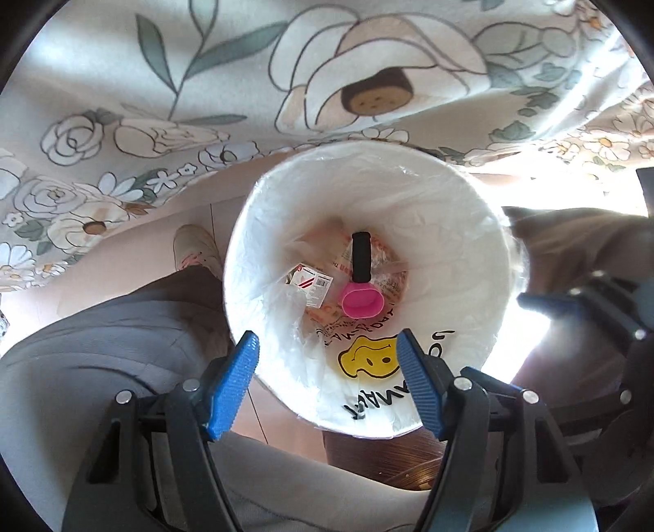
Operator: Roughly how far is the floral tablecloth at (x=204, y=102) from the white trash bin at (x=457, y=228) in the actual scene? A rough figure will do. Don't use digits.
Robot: twenty-four centimetres
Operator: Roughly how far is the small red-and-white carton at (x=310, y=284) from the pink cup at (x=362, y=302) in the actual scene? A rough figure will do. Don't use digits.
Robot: ten centimetres
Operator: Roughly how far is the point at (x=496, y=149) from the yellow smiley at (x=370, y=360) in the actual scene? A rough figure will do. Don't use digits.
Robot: twenty-seven centimetres
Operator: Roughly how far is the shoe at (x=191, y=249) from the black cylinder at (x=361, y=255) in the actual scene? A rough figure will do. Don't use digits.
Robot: thirty centimetres
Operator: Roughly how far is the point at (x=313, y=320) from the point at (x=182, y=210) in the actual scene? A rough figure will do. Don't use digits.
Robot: thirty-two centimetres
